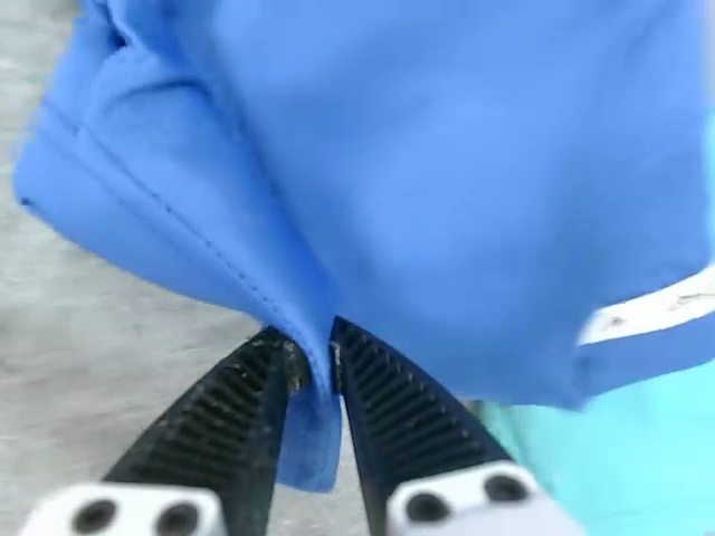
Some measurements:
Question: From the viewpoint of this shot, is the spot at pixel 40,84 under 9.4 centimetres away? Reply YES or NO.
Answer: NO

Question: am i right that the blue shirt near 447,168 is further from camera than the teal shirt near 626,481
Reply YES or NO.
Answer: NO

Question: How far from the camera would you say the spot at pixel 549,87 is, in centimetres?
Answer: I'd estimate 13.4 centimetres.

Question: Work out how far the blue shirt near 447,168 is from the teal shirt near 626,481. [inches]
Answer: It comes to 5.9 inches.

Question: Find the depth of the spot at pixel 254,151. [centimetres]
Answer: Estimated at 14.3 centimetres.

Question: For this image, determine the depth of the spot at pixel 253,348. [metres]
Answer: About 0.117 metres from the camera.

